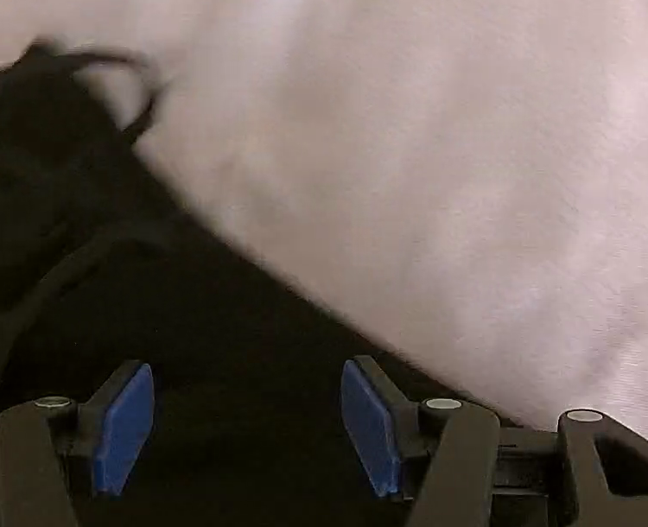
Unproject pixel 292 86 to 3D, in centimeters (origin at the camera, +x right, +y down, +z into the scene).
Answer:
(-1.2, -7.1, 25.1)

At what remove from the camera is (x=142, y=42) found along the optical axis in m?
0.314

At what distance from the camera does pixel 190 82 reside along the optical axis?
0.286 meters

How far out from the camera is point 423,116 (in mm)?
219

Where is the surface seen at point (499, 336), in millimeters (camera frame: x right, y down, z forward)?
(54, 23, 193)

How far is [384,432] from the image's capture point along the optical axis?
0.103 meters

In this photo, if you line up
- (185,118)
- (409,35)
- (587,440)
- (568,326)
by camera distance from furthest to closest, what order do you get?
(185,118) > (409,35) > (568,326) > (587,440)

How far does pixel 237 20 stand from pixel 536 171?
0.161 m

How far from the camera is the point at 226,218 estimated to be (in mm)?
254

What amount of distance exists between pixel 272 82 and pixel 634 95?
143 millimetres

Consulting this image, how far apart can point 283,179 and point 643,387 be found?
0.485 ft

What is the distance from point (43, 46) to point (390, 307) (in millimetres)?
281

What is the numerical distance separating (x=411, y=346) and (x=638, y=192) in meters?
0.087

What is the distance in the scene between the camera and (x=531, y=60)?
20.2cm

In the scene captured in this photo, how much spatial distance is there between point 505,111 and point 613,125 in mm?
37

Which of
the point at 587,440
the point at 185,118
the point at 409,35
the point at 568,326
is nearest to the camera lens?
the point at 587,440

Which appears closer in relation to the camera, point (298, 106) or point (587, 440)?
point (587, 440)

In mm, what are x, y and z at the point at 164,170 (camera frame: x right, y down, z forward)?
(-70, -41, 278)

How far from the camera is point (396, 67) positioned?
0.227m

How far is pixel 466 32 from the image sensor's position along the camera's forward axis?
0.216m

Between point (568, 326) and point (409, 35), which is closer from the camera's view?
point (568, 326)

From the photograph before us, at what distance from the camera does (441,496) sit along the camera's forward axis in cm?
7.2
